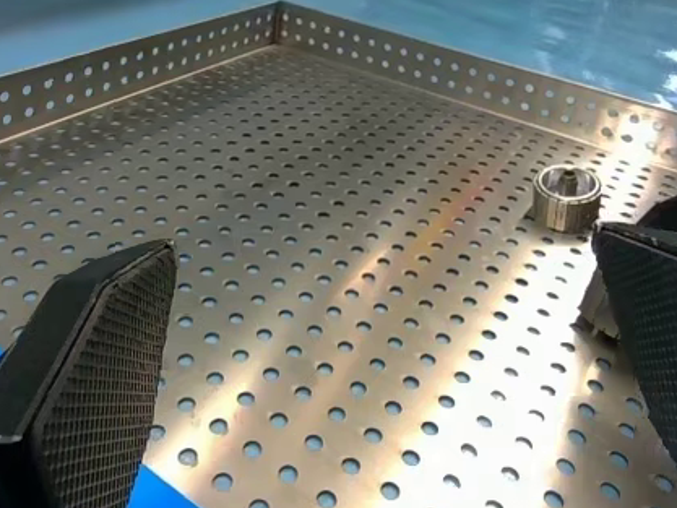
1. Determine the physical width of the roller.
1.4 in
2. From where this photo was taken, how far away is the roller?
13.1 in
